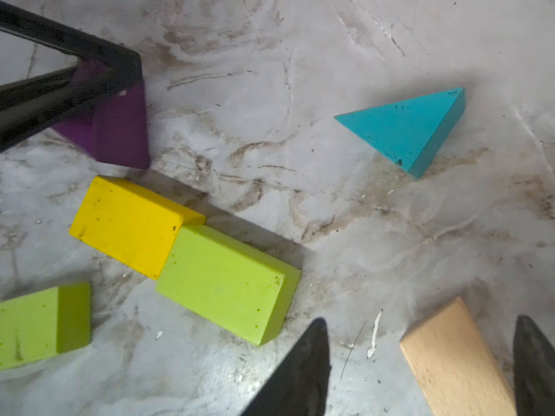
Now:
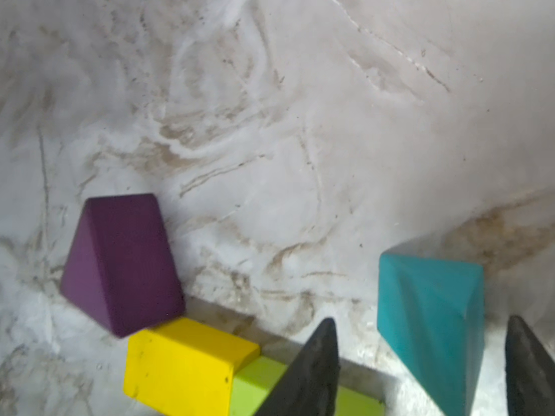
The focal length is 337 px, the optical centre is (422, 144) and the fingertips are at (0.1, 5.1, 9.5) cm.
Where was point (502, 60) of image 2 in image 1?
[443, 43]
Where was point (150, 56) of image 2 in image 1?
out of view
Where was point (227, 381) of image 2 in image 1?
[175, 229]
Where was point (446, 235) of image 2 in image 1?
[378, 152]
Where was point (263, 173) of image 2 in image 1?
[246, 84]
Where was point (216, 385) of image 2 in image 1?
[163, 231]
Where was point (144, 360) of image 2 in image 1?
[99, 206]
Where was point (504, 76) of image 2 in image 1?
[443, 54]
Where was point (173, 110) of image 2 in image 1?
[181, 21]
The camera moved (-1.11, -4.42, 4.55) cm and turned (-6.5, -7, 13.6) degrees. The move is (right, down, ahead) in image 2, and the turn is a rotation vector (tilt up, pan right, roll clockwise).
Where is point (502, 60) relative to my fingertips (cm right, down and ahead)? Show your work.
Match in image 1: (443, 43)
Lens distortion: small
Without the rotation = (443, 43) rotated by (6.5, 7, -13.6) degrees = (456, -9)
Parallax in y = -9 - 60 = -69 px
Pixels from centre = -9 - 144 = -153 px
Depth = (focal length · move down - pixels from centre · move ahead) / parallax = (337 · (-4.42) - (-153) · 4.55) / (-69) = (-1489.54 - (-696.15)) / (-69) = -793.39 / (-69) = 11.5 cm
Right of the camera ≈ 2.7 cm
Down from the camera ≈ -2.7 cm
Offset = (right, down, depth) - fingertips = (2.7, -2.7, 11.5) - (0.1, 5.1, 9.5) = (2.6, -7.8, 2.0) cm
If I closed now, would that point be between the fingertips? no
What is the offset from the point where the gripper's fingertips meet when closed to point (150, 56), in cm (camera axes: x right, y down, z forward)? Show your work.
Match in image 1: out of view, so can't triangulate
Depth ≈ 17.6 cm
Right of the camera ≈ -14.2 cm
Down from the camera ≈ -4.3 cm
Offset = (right, down, depth) - fingertips = (-14.2, -4.3, 17.6) - (0.1, 5.1, 9.5) = (-14.3, -9.4, 8.1) cm
If I closed now, would that point be between the fingertips? no
